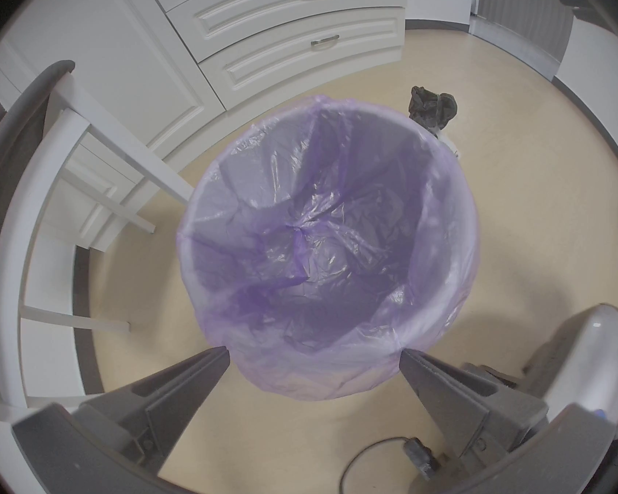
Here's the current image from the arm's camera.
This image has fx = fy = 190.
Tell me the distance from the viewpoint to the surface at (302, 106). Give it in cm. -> 16.4
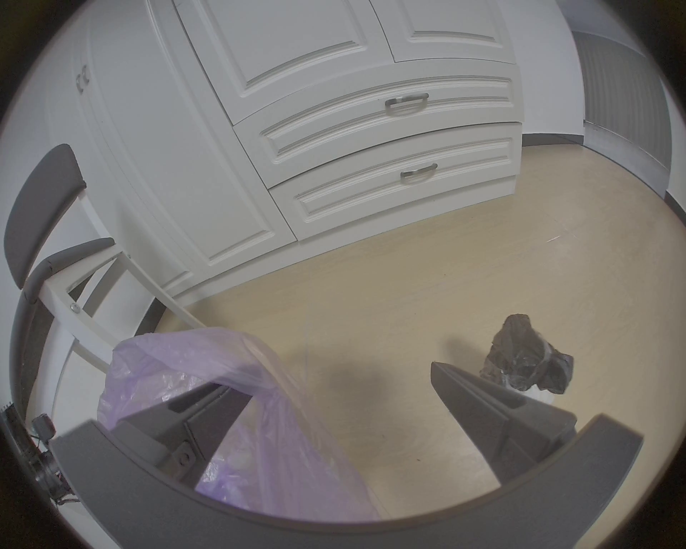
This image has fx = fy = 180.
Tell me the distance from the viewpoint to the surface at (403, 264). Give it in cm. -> 46.6
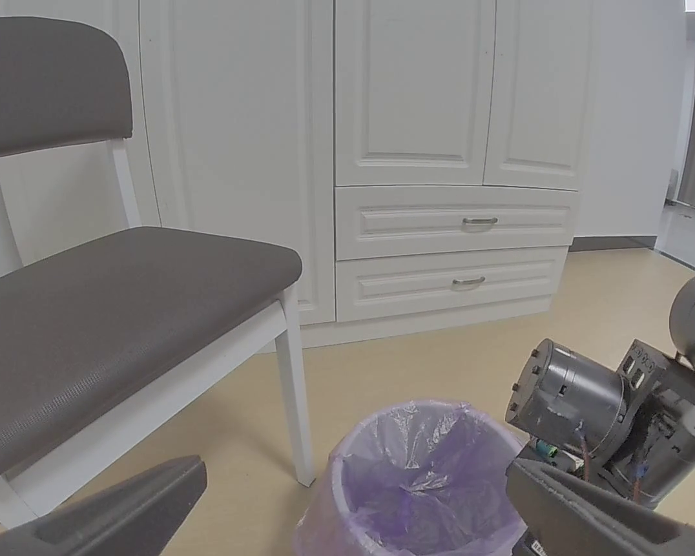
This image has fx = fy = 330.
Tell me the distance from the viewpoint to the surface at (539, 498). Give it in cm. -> 6.6
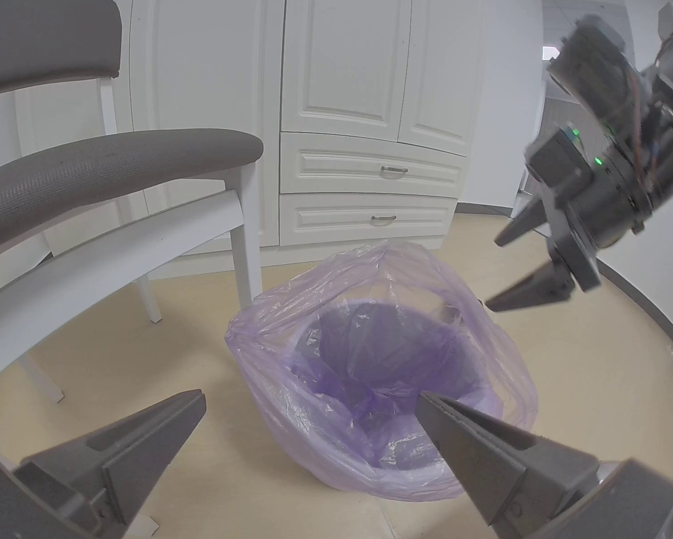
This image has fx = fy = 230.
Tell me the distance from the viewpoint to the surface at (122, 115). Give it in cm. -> 38.1
